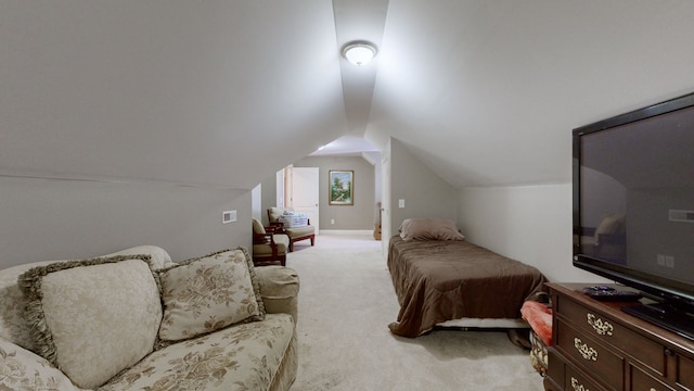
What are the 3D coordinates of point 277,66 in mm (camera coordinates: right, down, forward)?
(-475, -873, 1848)

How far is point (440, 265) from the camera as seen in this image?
242cm

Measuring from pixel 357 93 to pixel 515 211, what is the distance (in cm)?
216

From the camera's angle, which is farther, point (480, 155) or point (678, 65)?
point (480, 155)

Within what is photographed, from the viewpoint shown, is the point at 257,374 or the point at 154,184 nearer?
the point at 257,374

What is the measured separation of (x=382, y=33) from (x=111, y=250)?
2304mm

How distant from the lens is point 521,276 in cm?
219

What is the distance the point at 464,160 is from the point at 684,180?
2110 millimetres

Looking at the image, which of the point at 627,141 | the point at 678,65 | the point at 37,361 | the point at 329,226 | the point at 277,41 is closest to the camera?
the point at 37,361

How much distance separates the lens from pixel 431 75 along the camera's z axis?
208 cm

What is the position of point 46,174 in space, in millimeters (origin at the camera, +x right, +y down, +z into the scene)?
(-1421, -100, 1284)

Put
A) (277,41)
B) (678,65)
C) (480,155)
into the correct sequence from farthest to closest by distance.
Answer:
1. (480,155)
2. (277,41)
3. (678,65)

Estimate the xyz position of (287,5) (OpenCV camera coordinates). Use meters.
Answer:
(-0.32, -1.03, 1.47)

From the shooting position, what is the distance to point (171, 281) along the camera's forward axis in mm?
1418

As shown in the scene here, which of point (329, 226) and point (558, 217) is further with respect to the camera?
point (329, 226)

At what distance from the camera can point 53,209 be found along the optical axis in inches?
54.0

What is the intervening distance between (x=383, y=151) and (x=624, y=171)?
408cm

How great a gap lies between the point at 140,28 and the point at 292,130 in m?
2.12

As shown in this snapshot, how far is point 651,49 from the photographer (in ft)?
3.36

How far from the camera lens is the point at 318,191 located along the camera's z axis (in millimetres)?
7715

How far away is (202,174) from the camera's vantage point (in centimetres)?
235

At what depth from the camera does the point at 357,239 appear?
277 inches

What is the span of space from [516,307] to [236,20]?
2684mm
